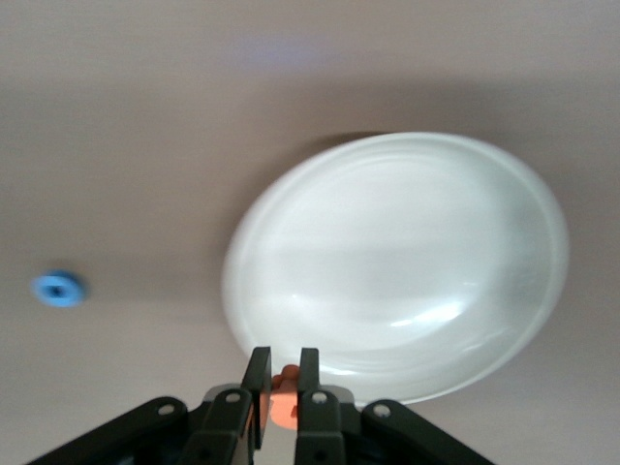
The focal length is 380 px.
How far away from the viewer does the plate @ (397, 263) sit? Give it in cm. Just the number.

24.1

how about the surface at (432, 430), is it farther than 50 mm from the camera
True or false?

True.

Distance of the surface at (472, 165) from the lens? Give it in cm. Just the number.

20.5

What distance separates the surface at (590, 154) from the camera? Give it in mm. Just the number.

214

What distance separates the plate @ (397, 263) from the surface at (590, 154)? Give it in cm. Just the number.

12.7

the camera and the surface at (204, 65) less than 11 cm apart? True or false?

False.

